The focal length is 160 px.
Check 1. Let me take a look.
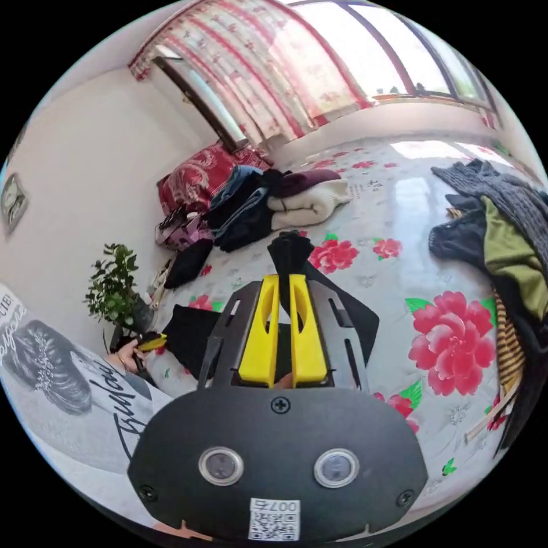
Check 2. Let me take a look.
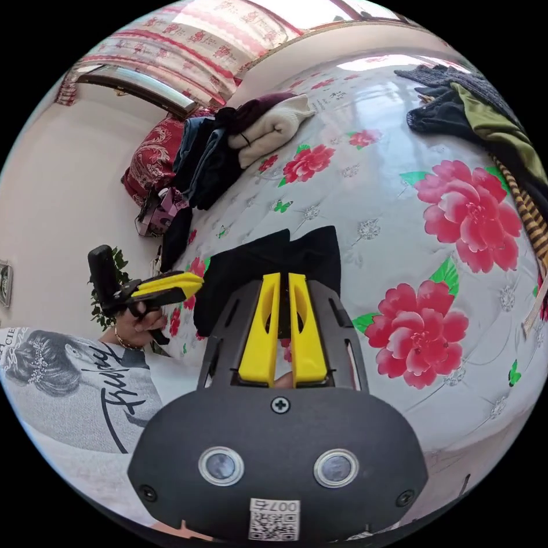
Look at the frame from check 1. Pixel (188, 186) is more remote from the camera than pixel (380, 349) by 0.802 meters.
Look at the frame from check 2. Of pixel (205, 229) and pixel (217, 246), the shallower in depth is pixel (217, 246).
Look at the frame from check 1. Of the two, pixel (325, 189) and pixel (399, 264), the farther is pixel (325, 189).
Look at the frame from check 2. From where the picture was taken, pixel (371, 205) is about 0.258 meters away.
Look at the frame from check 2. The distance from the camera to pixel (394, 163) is 0.240 meters.
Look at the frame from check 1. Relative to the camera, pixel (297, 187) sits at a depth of 0.630 meters.
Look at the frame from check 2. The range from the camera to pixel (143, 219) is 1.089 meters.
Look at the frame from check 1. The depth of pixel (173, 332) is 0.629 meters.
